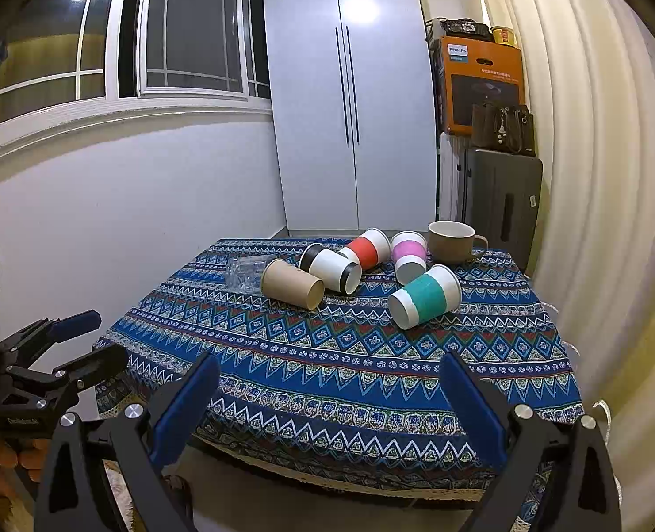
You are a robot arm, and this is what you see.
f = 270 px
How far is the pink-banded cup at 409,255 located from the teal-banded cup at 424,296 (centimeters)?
About 12.3 cm
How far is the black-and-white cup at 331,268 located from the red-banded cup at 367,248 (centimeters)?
About 9.1 cm
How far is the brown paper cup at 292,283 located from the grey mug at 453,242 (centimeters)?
About 30.7 cm
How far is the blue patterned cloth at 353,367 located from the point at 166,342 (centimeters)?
About 29.8 cm
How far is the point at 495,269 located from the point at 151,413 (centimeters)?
About 57.2 cm
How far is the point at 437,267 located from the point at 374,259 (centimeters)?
About 14.3 cm
